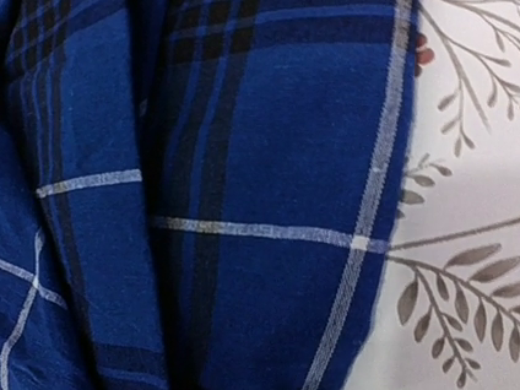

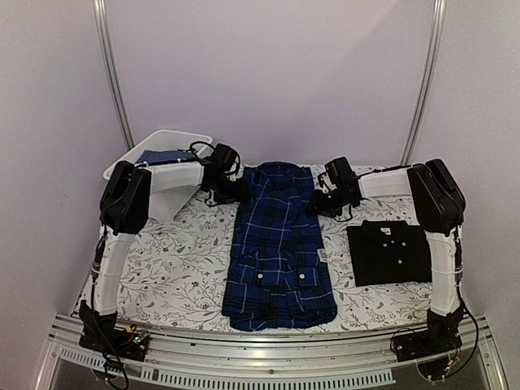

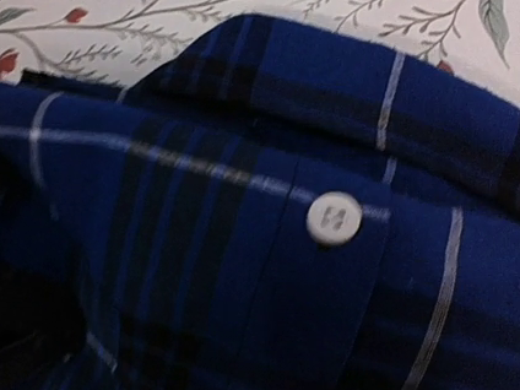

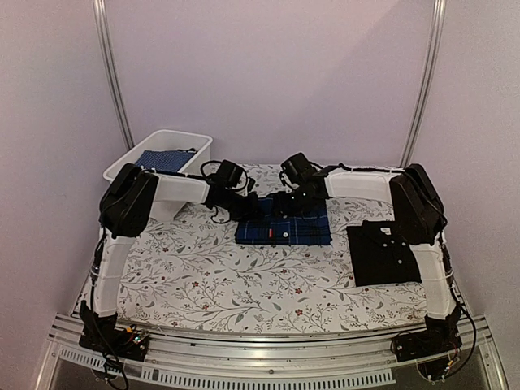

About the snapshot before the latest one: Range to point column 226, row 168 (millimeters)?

101

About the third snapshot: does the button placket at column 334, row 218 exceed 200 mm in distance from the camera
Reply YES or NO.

NO.

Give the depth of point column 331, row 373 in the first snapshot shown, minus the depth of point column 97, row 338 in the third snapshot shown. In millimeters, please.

-22

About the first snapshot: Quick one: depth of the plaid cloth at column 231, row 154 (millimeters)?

99

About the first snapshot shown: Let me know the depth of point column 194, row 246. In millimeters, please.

101

